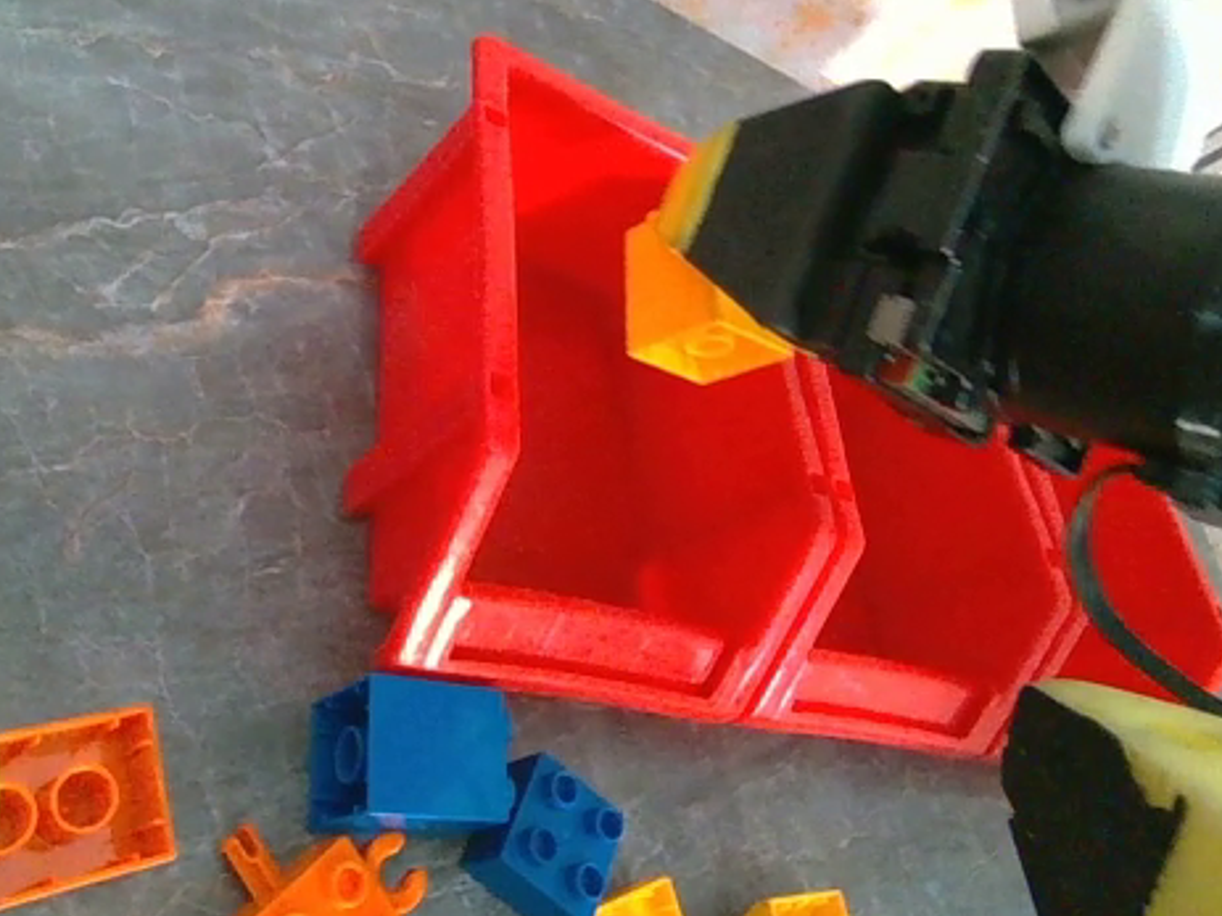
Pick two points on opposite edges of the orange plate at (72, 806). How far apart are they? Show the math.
True size ~ 3.2 cm
Edges: (39, 724), (72, 887)
Size in the image = sqrt((72 - 39)**2 + (887 - 724)**2) = 166 px
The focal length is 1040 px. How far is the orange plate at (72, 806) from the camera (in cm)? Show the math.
Distance = focal length * true size / size in the image = 1040 * 3.2 / 166 = 20.0 cm
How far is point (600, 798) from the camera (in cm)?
28.0
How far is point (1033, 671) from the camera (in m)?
0.360
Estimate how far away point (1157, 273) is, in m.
0.184
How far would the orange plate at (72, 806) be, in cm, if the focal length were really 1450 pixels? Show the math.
Distance = focal length * true size / size in the image = 1450 * 3.2 / 166 = 28.0 cm
